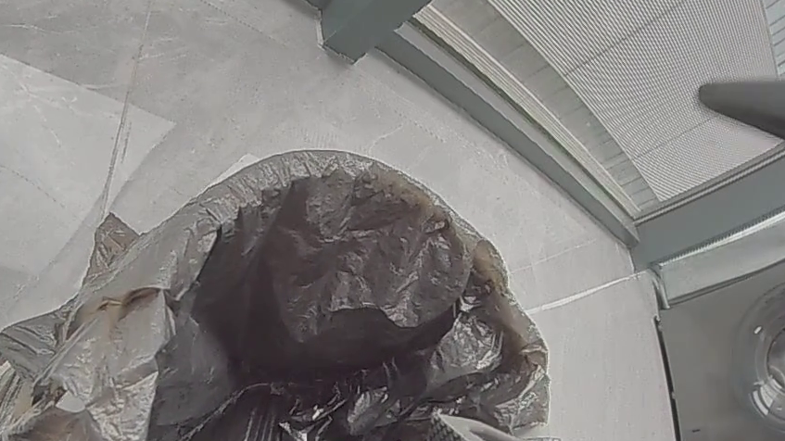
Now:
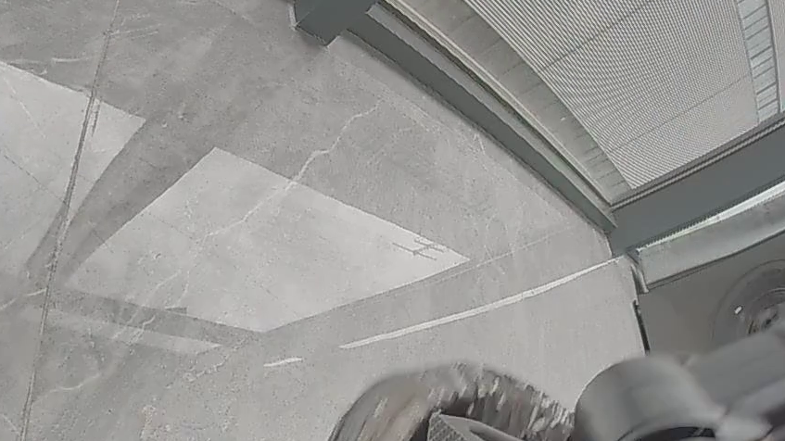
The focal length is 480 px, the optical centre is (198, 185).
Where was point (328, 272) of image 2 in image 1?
hidden
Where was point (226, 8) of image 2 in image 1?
[253, 28]
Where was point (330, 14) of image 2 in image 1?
[358, 33]
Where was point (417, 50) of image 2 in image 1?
[443, 67]
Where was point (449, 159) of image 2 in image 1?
[473, 178]
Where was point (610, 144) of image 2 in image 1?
[634, 150]
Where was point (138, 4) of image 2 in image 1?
[166, 26]
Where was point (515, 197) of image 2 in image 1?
[538, 214]
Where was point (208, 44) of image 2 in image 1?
[236, 65]
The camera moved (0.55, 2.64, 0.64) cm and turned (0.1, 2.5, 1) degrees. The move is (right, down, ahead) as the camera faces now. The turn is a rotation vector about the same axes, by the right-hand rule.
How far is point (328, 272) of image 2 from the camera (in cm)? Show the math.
In image 1: hidden, so can't triangulate
Depth ≈ 50.5 cm
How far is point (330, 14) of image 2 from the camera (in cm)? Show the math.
In image 1: (358, 33)
Lens distortion: too large to triangulate
Depth ≈ 67.0 cm
